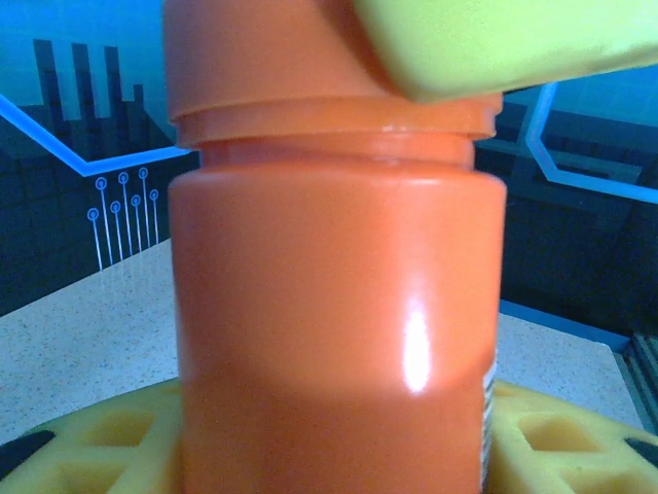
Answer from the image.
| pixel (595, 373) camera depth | 50.8 centimetres |
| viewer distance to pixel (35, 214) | 46.5 centimetres |
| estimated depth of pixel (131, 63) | 52.8 centimetres |
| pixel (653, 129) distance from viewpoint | 51.4 centimetres |
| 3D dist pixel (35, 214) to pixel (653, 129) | 77.6 centimetres |
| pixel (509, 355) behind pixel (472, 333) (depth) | 46.4 centimetres |
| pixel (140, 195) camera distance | 60.6 centimetres |
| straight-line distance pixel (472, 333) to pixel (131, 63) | 60.9 centimetres |
